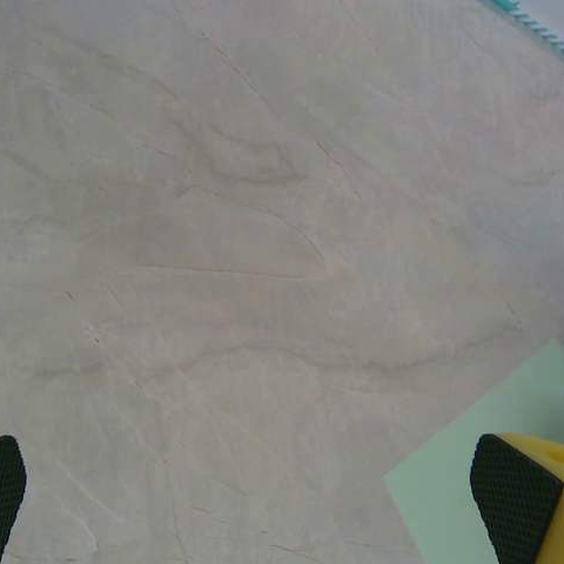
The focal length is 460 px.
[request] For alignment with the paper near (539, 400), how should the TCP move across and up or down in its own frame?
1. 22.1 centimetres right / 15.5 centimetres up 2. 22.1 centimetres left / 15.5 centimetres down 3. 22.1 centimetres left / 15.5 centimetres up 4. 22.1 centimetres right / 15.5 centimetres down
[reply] 4. 22.1 centimetres right / 15.5 centimetres down
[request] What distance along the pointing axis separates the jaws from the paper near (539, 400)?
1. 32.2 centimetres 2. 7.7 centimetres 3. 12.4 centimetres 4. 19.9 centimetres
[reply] 4. 19.9 centimetres
